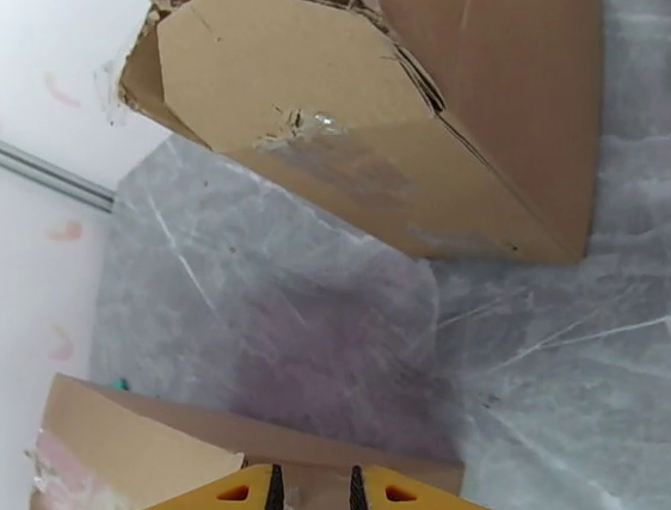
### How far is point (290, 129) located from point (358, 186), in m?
0.052 m.

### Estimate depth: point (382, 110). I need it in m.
0.158 m.

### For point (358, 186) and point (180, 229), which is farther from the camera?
Point (180, 229).

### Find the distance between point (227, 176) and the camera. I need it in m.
0.546 m.

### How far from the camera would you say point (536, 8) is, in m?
0.191 m.

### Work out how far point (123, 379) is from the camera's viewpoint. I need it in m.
0.571 m.

